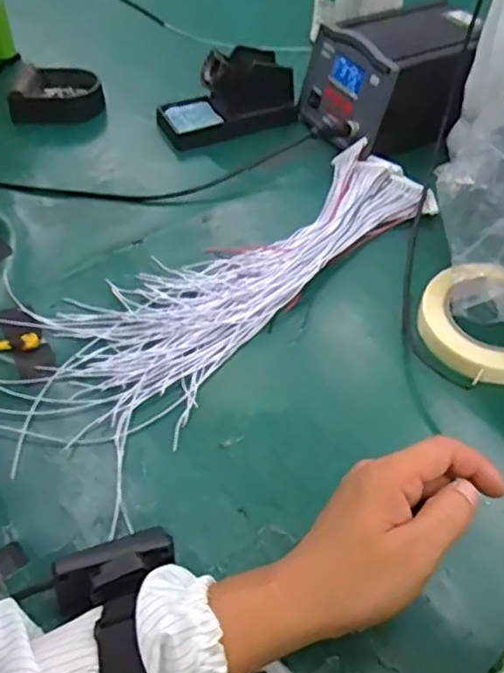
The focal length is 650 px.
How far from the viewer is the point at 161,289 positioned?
571mm

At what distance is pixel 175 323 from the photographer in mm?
538

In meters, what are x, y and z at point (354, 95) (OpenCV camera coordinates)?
(0.109, -0.255, 0.697)

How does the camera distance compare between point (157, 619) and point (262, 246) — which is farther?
point (262, 246)

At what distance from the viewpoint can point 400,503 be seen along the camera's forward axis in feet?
1.124

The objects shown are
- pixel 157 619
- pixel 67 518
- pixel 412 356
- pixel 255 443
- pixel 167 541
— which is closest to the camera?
pixel 157 619

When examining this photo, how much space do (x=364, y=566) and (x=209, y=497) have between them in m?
0.148

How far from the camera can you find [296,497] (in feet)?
1.484

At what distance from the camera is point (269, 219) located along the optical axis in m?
0.648

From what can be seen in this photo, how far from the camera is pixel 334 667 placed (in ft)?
1.250

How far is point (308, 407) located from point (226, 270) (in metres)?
0.153

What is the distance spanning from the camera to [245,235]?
2.041 ft

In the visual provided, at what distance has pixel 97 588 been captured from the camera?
0.357 m

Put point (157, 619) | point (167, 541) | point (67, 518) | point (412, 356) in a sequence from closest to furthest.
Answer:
1. point (157, 619)
2. point (167, 541)
3. point (67, 518)
4. point (412, 356)

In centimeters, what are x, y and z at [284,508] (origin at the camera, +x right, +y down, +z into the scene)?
(2.3, 11.8, 44.7)

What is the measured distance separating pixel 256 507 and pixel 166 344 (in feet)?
0.504

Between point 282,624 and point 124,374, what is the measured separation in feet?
0.793

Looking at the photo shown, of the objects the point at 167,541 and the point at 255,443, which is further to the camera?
the point at 255,443

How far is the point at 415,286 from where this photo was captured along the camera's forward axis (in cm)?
58.6

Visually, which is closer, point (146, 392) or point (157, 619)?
point (157, 619)

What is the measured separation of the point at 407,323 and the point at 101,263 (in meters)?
0.276

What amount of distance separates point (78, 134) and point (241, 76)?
202 mm

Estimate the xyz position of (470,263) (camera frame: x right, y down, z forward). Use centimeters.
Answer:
(19.4, -6.5, 57.9)
